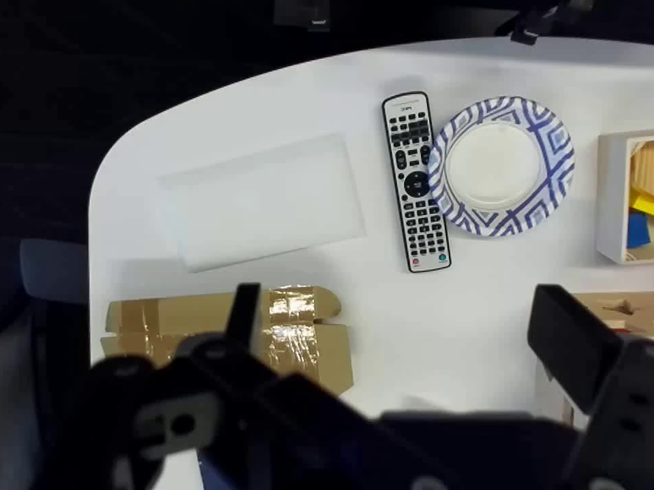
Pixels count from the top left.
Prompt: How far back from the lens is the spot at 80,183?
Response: Roughly 140.0 cm

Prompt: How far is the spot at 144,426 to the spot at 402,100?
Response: Roughly 50.4 cm

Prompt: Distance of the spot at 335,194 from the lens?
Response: Roughly 59.7 cm

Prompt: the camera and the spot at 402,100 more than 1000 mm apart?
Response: No

